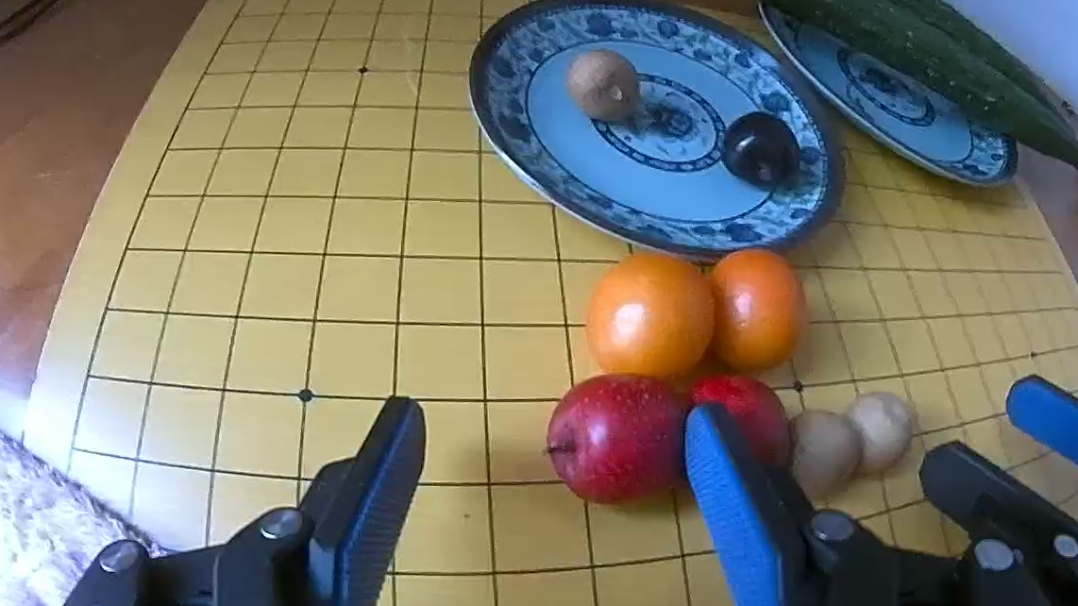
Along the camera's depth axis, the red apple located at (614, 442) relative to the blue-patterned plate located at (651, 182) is closer.
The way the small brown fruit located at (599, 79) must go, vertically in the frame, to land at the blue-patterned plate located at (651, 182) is down.
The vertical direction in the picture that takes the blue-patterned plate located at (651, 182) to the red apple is down.
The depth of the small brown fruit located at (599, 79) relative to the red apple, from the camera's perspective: farther.
